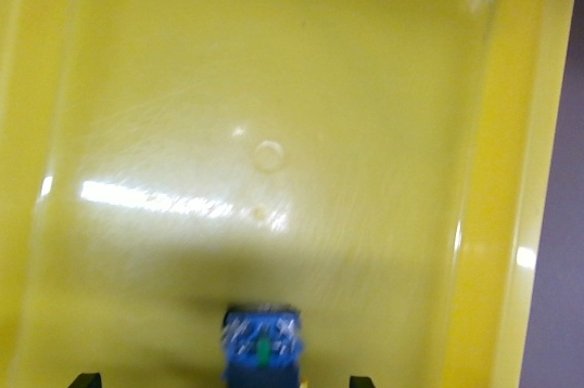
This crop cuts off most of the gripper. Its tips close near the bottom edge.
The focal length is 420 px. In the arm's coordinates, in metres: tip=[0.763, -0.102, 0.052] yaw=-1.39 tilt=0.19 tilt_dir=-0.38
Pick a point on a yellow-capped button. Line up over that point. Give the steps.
Yellow-capped button: at (262, 376)
Spot straight below the gripper: (226, 369)
Gap right in the image ≈ 0.016 m
Gap up in the image ≈ -0.003 m
Image right, in the arm's axes = (cos(yaw), sin(yaw)) = (cos(-1.39), sin(-1.39)) = (0.180, -0.984)
Image up, in the arm's axes = (-sin(yaw), cos(yaw)) = (0.984, 0.180)
Move = gap right · image right + gap up · image up = 0.016 · (0.180, -0.984) + (-0.003) · (0.984, 0.180) = (0.000, -0.016) m
New position = tip + move = (0.763, -0.102) + (0.000, -0.016) = (0.763, -0.118) m
Length of the move = √(0.000² + (-0.016)²) = 0.016 m
Lined up to begin with (within 0.02 m)? 0.016 < 0.02, so yes
